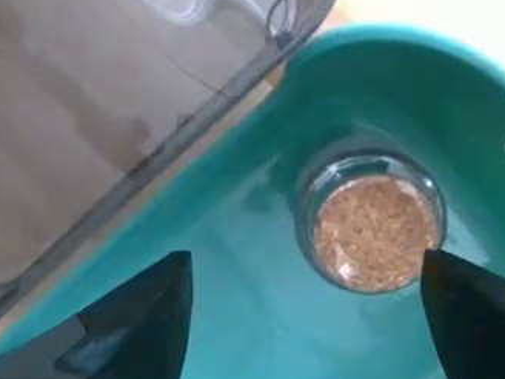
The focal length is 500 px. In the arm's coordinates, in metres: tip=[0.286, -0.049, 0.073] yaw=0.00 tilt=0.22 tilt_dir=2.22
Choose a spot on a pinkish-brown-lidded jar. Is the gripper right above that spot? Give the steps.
Pinkish-brown-lidded jar: pixel (371, 233)
Where the gripper would land: (316, 249)
Error right in the picture ≈ 0.014 m
Error up in the picture ≈ 0.005 m
Picture right, in the arm's axes = (cos(yaw), sin(yaw)) = (cos(0.00), sin(0.00)) = (1.000, 0.000)
Picture up, in the arm's axes = (-sin(yaw), cos(yaw)) = (0.000, 1.000)
Move = error right × picture right + error up × picture up = 0.014 × (1.000, 0.000) + 0.005 × (0.000, 1.000) = (0.014, 0.005) m
Goal = tip + move = (0.286, -0.049) + (0.014, 0.005) = (0.300, -0.044) m
Distance to move = √(0.014² + 0.005²) = 0.015 m
Lined up (within 0.02 m)? 0.015 < 0.02, so yes
